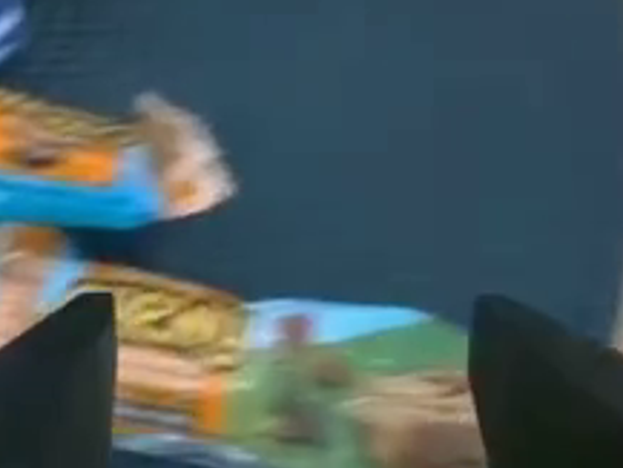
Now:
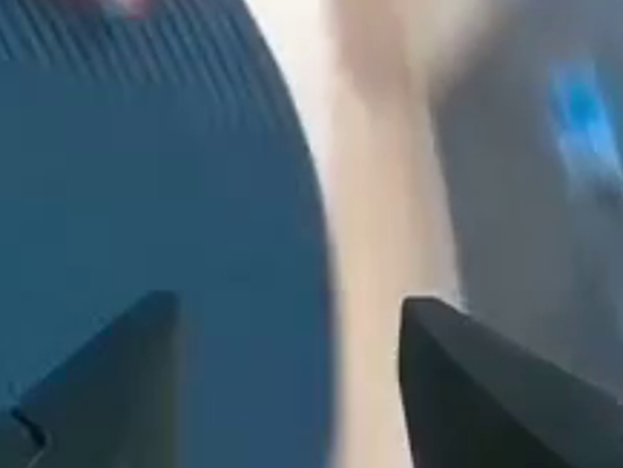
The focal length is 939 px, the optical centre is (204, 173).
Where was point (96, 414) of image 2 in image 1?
on the gripper
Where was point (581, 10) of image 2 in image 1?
out of view
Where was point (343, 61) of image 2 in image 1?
out of view
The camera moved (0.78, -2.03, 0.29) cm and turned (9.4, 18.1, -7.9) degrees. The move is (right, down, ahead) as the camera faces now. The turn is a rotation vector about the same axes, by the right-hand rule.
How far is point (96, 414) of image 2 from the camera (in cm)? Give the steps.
In image 1: it moves with the camera, so can't triangulate
Depth ≈ 7.4 cm
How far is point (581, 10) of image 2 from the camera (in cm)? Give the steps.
In image 1: out of view, so can't triangulate
Depth ≈ 25.0 cm
